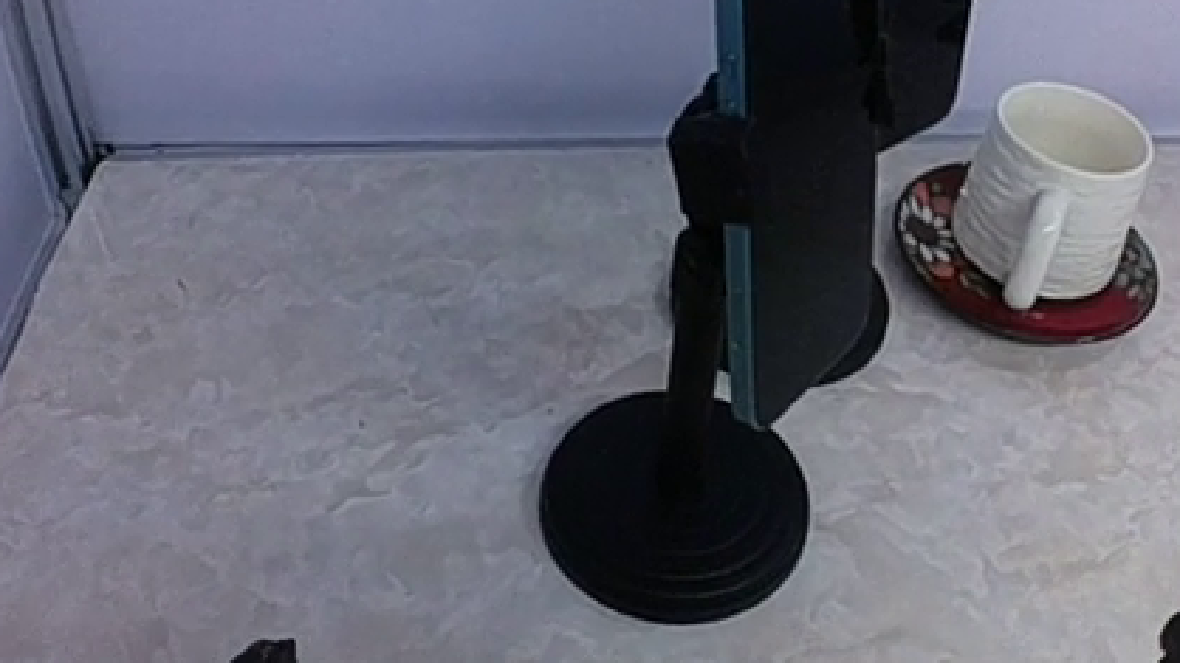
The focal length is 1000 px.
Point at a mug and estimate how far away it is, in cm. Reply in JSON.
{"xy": [1054, 184], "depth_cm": 48.5}
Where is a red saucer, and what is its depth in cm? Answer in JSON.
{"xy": [949, 275], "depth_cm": 53.7}
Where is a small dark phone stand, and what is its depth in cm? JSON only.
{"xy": [673, 503], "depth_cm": 39.0}
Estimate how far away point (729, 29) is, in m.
0.225
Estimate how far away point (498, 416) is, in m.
0.439
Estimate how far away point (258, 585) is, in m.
0.350
